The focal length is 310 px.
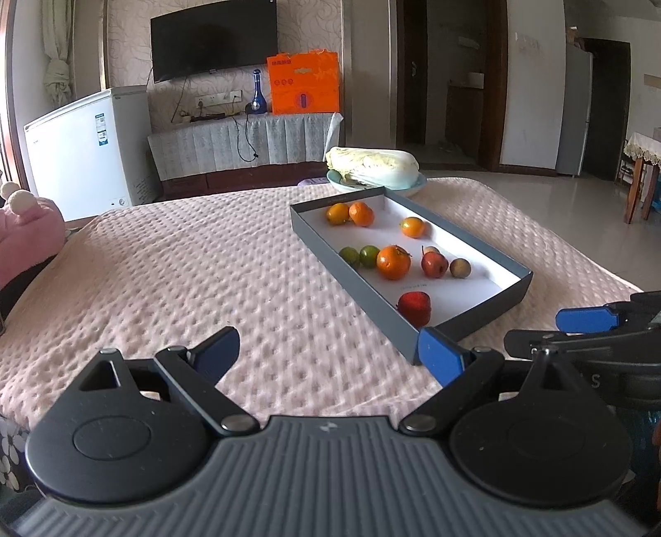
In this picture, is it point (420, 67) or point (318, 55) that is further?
point (420, 67)

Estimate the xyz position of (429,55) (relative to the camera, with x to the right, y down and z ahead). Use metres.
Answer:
(1.130, -2.320, 2.816)

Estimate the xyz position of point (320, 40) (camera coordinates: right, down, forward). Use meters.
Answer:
(-0.066, -1.542, 1.776)

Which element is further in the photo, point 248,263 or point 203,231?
point 203,231

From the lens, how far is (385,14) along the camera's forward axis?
167.8cm

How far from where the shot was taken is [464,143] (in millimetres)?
2986

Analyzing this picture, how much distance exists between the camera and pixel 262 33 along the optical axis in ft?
5.360

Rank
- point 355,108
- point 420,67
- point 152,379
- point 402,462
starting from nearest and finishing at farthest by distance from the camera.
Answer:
point 402,462
point 152,379
point 355,108
point 420,67

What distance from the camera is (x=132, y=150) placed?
5.086ft

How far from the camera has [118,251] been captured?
43.7 cm

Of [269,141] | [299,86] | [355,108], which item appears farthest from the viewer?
[355,108]

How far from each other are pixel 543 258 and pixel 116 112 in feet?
6.514

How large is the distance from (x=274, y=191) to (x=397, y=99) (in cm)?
186.0

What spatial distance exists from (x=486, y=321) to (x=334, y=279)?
181 mm

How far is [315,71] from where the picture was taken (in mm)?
1525

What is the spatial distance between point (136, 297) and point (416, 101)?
139.31 inches

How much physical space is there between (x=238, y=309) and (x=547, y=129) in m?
3.178

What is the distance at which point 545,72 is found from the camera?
1.902m

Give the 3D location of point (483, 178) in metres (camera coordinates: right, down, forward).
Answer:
(1.309, -0.692, 2.347)

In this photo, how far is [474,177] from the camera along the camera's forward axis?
2331mm

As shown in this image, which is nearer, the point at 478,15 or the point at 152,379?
the point at 152,379

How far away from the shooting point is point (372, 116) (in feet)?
6.835

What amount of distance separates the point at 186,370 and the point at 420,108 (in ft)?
12.122
